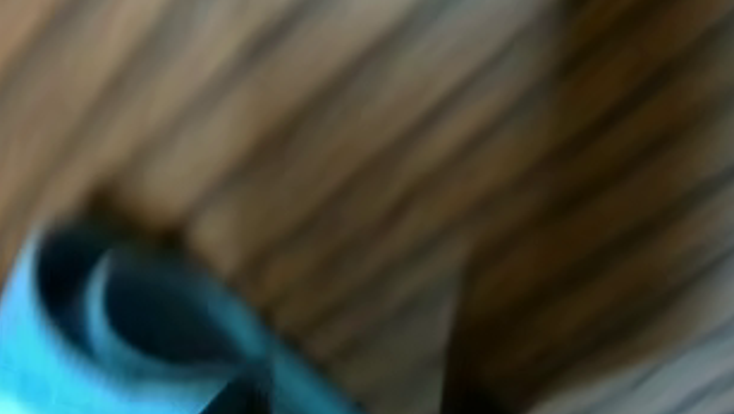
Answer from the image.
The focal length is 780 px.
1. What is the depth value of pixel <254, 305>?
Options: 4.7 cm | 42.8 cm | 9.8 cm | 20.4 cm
9.8 cm
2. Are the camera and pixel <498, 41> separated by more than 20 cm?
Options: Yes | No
No
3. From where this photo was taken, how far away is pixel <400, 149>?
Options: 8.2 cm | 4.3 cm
8.2 cm
